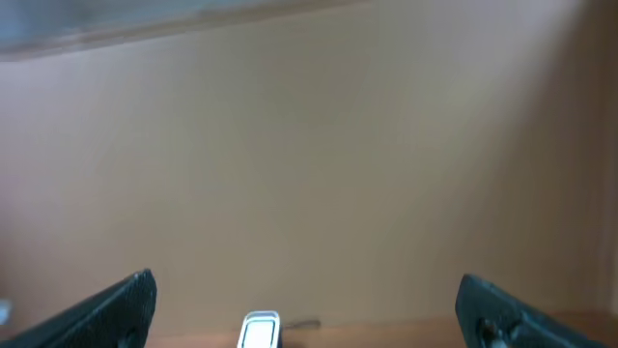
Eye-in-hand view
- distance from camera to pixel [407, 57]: 61.9 centimeters
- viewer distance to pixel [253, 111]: 67.8 centimeters
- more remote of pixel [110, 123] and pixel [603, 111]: pixel [110, 123]
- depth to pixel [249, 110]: 67.8 centimeters
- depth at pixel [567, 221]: 67.2 centimeters
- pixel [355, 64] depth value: 63.2 centimeters
